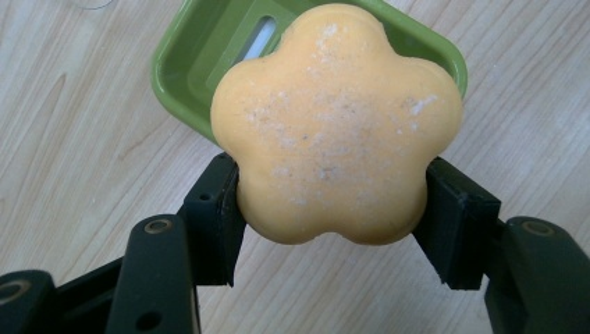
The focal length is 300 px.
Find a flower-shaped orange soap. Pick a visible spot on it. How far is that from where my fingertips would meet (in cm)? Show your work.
Where the fingertips would meet: pixel (322, 172), depth: about 11.2 cm
Flower-shaped orange soap: pixel (337, 113), depth: about 6.0 cm
Ahead = object depth - fingertip depth = 6.0 - 11.2 = -5.2 cm
Right of the fingertips: about -0.1 cm
Down from the fingertips: about -1.3 cm
Distance = sqrt(ahead^2 + right^2 + down^2) = sqrt((-5.2)^2 + (-0.1)^2 + (-1.3)^2) = 5.4 cm
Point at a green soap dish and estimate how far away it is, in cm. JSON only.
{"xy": [216, 28], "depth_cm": 15.2}
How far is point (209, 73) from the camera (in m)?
0.16
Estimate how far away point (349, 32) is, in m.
0.06
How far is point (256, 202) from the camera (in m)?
0.07
